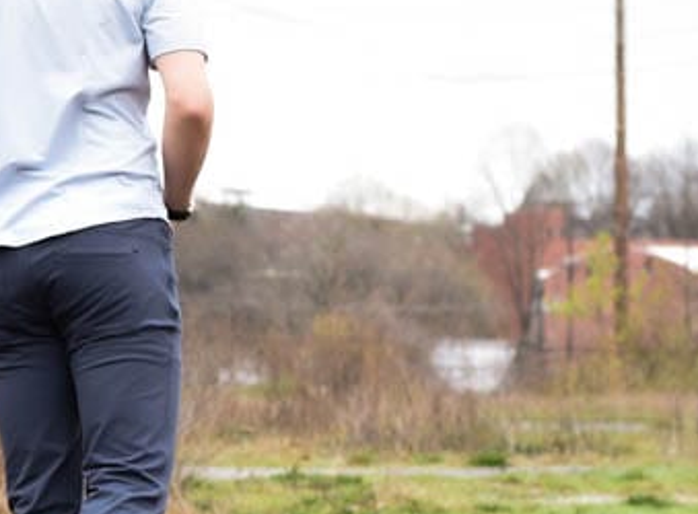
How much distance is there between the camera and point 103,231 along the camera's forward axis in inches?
185

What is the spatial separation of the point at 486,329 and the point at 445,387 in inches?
1547

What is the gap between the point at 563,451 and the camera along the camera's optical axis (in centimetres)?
1980

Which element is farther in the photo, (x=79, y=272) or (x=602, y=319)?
(x=602, y=319)

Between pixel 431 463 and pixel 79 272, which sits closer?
pixel 79 272

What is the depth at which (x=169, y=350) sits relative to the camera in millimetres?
4816

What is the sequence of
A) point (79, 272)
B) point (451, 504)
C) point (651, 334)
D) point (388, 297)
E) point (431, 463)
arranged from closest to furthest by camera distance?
point (79, 272)
point (451, 504)
point (431, 463)
point (651, 334)
point (388, 297)

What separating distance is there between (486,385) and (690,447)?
7909mm

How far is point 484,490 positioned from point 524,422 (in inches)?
241

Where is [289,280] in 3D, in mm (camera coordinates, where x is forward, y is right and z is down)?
(49199, -1291, 512)

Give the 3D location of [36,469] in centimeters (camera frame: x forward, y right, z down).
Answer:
(497, -69, 47)

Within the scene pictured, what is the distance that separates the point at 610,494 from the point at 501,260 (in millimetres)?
57799

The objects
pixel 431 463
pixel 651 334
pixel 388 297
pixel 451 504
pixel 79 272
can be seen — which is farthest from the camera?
pixel 388 297

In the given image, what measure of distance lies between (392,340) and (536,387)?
5025 mm

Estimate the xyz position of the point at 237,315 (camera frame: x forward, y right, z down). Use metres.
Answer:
(27.91, -1.37, 0.72)

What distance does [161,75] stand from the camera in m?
4.78

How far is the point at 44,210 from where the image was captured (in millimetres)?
4703

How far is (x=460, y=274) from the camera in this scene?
2501 inches

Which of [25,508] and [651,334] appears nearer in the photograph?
[25,508]

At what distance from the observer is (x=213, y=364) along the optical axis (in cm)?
1753

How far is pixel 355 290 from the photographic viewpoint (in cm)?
4315

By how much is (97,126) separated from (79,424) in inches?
27.2

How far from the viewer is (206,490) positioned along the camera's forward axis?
13975 mm
